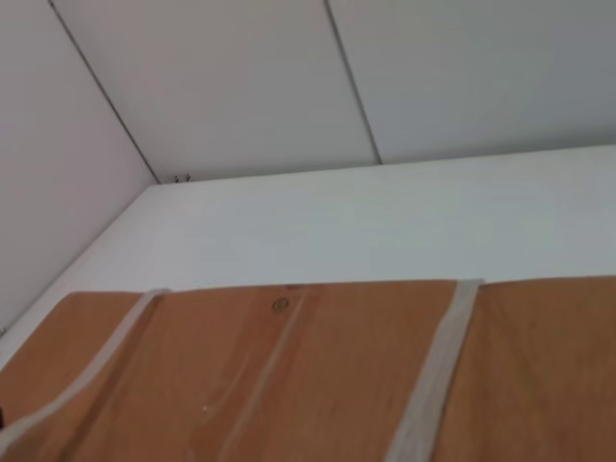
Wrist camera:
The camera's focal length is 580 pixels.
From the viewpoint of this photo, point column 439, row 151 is 704mm away.
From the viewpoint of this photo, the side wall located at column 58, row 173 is 819mm away.
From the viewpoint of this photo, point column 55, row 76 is 815mm away.
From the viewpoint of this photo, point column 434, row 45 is 621mm away.
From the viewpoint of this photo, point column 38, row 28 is 794mm away.
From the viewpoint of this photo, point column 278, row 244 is 675mm away.
